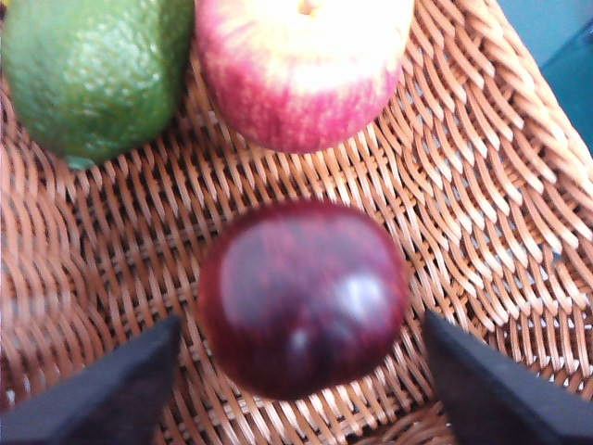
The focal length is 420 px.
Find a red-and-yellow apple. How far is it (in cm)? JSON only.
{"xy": [296, 75], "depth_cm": 11.9}
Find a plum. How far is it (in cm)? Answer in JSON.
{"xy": [301, 297], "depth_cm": 10.2}
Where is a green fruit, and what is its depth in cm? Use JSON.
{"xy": [94, 75], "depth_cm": 12.7}
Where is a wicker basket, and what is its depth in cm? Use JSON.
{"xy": [482, 185], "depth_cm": 15.6}
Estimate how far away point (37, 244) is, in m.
0.144
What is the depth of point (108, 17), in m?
0.125
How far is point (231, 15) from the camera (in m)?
0.119
